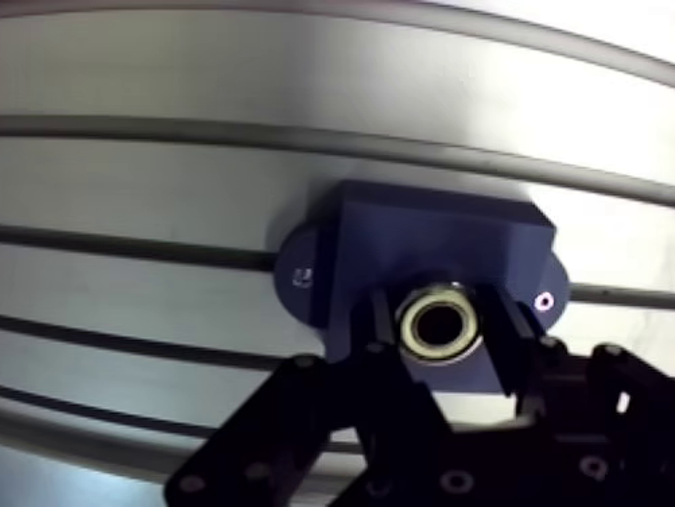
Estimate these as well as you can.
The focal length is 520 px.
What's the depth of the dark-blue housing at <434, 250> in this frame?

Roughly 17.2 centimetres.

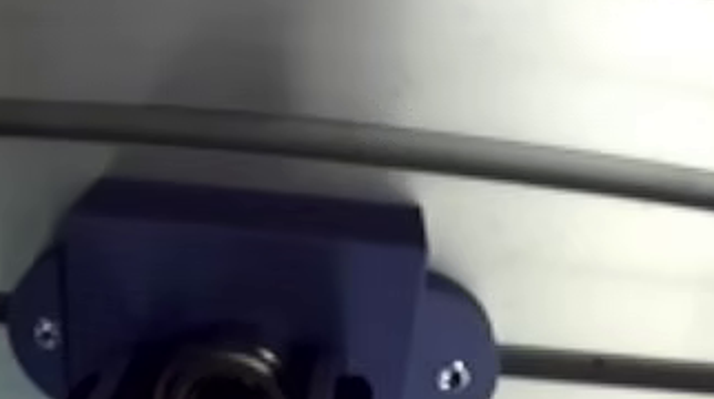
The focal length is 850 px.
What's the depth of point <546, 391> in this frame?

Roughly 20.7 centimetres.

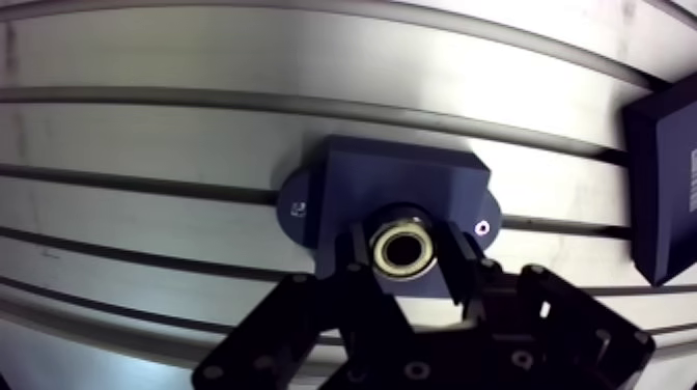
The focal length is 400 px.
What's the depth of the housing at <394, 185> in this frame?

Roughly 17.5 centimetres.

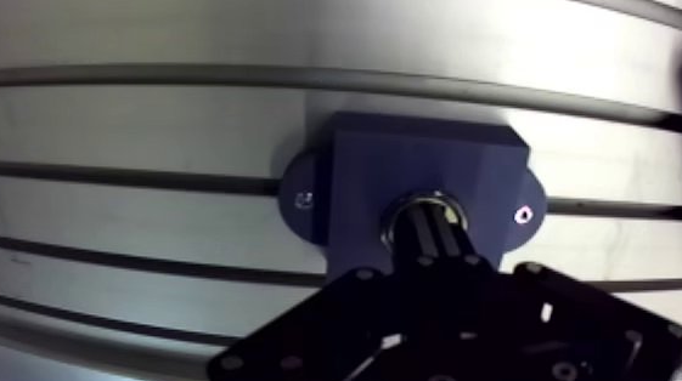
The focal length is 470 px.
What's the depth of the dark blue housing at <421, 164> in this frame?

Roughly 17.1 centimetres.

